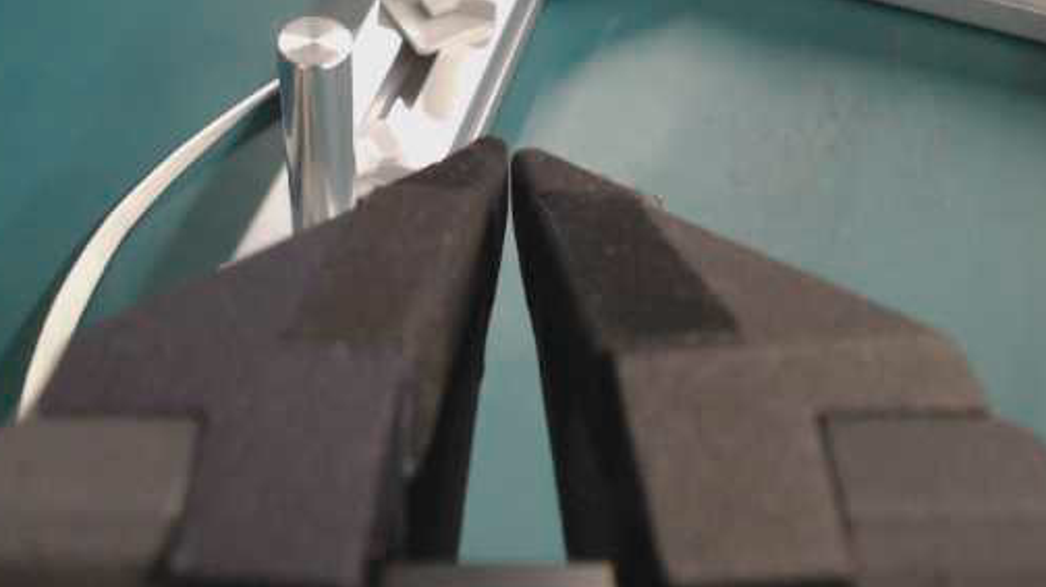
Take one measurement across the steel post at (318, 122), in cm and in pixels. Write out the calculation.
Real size ≈ 1.1 cm
Opposite edges: (282, 123), (350, 122)
Apparent size = √((350 - 282)² + (123 - 122)²) = 68 px
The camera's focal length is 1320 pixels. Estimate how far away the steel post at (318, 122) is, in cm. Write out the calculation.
Distance = focal length · real size / apparent size = 1320 · 1.1 / 68 = 21.4 cm
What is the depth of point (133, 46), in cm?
31.3
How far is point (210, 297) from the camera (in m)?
0.106
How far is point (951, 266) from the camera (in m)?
0.287
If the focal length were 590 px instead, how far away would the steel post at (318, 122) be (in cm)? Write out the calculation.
Distance = focal length · real size / apparent size = 590 · 1.1 / 68 = 9.5 cm
